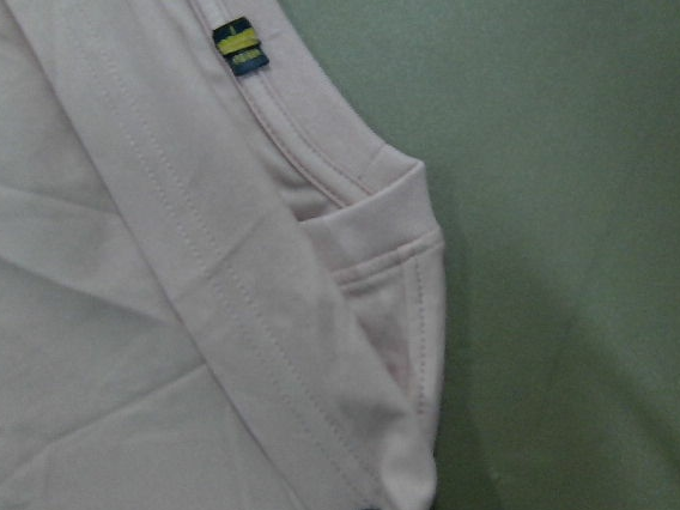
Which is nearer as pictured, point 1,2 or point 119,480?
point 119,480

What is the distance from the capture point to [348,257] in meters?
0.154

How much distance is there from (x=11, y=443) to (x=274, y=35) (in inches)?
5.43

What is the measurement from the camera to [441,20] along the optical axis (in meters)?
0.162

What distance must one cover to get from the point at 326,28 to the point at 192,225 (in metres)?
0.071

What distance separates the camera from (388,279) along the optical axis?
0.152 m

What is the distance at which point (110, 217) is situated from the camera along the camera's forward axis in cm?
16.1

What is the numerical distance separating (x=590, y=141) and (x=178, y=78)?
4.71 inches

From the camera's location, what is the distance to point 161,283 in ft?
0.515

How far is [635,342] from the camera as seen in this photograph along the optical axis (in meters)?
0.149

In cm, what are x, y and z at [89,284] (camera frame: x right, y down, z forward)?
(-7.1, 0.8, 15.9)

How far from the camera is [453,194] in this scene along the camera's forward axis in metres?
0.156

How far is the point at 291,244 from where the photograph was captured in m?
0.153

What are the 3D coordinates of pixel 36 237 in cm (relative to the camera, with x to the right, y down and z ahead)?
(-8.8, -0.5, 16.2)

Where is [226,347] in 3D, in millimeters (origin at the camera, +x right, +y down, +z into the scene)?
(-31, 26, 153)

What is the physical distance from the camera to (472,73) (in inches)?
6.29

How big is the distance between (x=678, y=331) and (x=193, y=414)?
0.134m

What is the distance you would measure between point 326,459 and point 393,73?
110 millimetres

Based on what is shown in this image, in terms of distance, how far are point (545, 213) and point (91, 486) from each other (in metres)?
0.146
